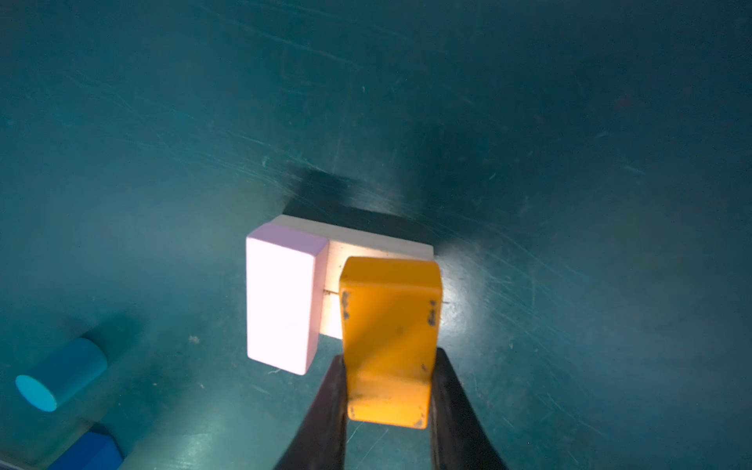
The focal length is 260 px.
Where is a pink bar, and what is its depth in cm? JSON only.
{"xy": [286, 253], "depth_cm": 10.0}
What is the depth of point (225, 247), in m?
0.140
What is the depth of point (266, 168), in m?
0.121
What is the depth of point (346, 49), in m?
0.100
